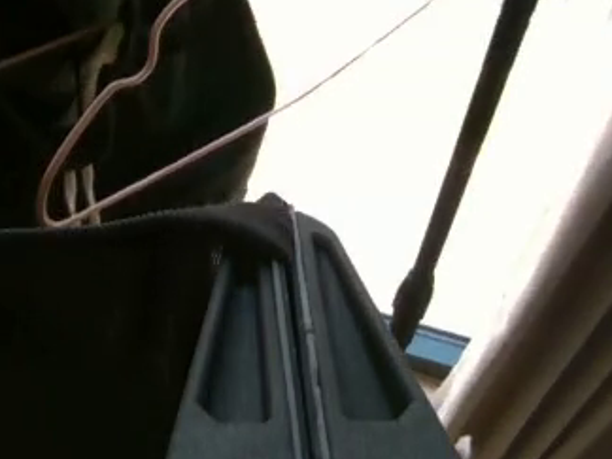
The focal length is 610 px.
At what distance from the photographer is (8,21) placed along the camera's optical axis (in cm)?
45.8

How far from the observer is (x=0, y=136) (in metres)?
0.463

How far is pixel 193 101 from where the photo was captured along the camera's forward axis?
63.3cm

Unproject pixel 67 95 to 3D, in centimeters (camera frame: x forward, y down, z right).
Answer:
(49.9, -11.3, -20.0)

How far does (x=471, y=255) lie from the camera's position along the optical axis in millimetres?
1328

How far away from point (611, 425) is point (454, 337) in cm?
42.1

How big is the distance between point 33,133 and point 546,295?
0.753 metres

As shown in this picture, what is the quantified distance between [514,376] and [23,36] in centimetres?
93.1

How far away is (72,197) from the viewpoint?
51.7 centimetres

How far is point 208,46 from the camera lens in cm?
62.8

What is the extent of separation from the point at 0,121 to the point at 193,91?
219 millimetres

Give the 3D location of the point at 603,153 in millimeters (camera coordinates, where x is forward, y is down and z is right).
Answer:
(794, -91, 360)

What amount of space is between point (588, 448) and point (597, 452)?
0.016 meters

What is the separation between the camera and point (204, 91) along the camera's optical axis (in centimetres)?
64.0

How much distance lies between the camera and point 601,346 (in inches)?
37.87

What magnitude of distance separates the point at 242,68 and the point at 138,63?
0.144 m

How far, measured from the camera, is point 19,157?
476mm

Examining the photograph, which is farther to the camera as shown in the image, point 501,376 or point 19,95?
point 501,376

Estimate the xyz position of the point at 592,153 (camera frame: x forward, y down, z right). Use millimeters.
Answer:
(800, -92, 349)

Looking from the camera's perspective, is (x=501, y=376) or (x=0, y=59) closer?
(x=0, y=59)

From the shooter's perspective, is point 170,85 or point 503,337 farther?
point 503,337
